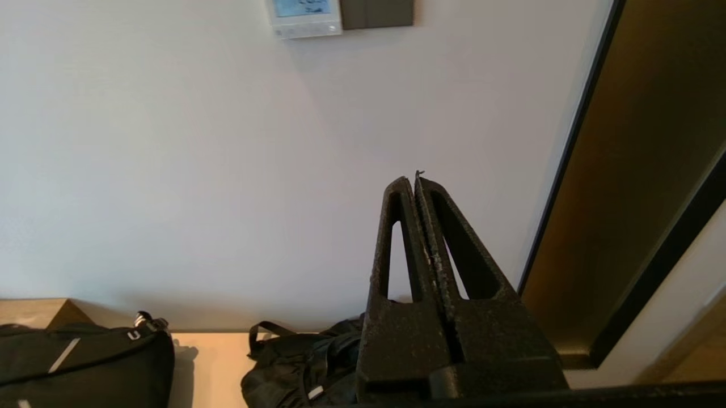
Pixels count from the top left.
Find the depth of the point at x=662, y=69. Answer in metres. Around 0.484 metres.
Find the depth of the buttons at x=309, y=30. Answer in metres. Around 0.455 metres.
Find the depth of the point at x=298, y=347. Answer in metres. Around 0.847 metres.
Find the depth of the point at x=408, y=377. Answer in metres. Around 0.069 metres.
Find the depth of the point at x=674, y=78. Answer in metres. Around 0.494 metres.
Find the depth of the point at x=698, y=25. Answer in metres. Around 0.448 metres.
